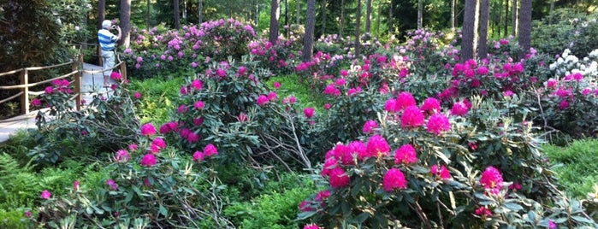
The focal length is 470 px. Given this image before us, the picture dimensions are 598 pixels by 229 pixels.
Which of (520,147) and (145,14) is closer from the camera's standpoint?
(520,147)

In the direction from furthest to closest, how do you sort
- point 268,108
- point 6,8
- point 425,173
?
point 6,8, point 268,108, point 425,173

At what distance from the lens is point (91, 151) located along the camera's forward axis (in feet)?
21.2

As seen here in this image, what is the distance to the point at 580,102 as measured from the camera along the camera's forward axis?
6.52 m

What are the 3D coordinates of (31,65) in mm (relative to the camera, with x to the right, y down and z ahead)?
(-4877, -896, 8477)

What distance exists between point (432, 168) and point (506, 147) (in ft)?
3.06

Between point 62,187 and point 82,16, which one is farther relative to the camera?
point 82,16

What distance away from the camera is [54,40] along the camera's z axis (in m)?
8.95

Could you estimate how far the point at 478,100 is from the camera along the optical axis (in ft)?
13.6

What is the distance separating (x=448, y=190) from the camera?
9.73ft

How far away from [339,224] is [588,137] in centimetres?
520

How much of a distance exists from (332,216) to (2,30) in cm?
759

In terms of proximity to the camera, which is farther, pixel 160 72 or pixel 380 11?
pixel 380 11

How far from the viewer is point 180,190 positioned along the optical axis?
414 cm

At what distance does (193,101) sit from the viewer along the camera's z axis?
19.8 ft

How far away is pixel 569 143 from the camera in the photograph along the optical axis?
6.17 m

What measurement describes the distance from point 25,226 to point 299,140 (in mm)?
3353

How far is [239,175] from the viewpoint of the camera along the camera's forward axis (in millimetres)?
5566

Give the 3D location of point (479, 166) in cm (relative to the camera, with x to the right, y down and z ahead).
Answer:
(147, 42, 378)

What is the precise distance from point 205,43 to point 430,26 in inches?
712

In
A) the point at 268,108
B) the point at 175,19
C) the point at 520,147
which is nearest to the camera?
the point at 520,147

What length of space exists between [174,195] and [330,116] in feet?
8.04

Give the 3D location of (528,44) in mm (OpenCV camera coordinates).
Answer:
(6158, -1896, 12500)
